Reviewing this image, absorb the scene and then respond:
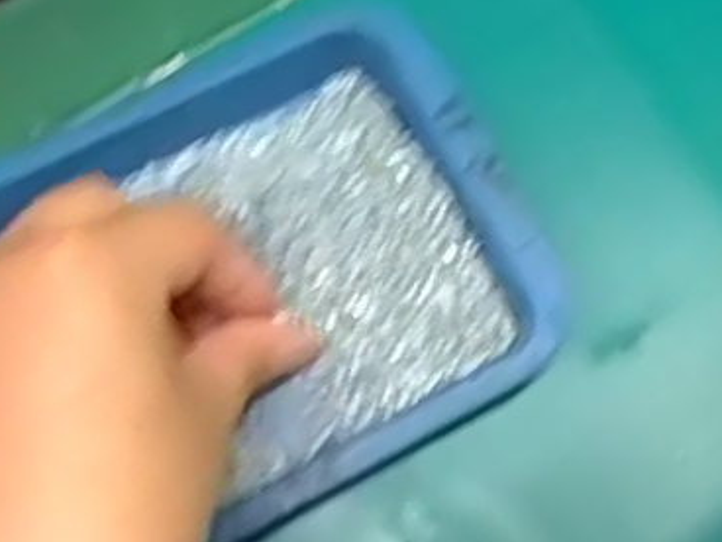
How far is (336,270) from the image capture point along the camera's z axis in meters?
0.362

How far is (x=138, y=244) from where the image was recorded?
0.977 feet

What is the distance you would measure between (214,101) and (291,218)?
0.043 metres

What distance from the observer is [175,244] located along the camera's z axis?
0.309 metres

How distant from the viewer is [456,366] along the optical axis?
0.359 metres

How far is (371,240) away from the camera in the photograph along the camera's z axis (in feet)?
1.197

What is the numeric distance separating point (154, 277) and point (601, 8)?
18.1 cm

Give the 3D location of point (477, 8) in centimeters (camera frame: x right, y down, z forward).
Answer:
(3.6, -8.1, 39.3)

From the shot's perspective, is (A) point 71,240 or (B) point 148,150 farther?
(B) point 148,150

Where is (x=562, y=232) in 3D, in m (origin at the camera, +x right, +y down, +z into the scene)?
(0.061, -0.011, 0.391)

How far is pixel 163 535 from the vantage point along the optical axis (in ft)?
0.889

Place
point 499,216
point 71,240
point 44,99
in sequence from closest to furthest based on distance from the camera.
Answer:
point 71,240, point 499,216, point 44,99

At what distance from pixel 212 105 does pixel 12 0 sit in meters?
0.076

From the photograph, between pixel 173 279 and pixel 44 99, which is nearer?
pixel 173 279

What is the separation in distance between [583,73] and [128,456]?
19.8 cm

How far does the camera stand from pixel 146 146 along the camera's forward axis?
379 mm

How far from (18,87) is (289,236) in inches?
3.77

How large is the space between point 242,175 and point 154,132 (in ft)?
0.093

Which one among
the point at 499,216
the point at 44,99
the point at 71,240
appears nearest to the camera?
the point at 71,240

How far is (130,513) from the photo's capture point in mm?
265

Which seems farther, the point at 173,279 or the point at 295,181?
the point at 295,181

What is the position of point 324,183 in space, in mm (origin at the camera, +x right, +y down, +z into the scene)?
(-10, -25, 373)

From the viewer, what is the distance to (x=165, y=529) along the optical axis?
0.272 m
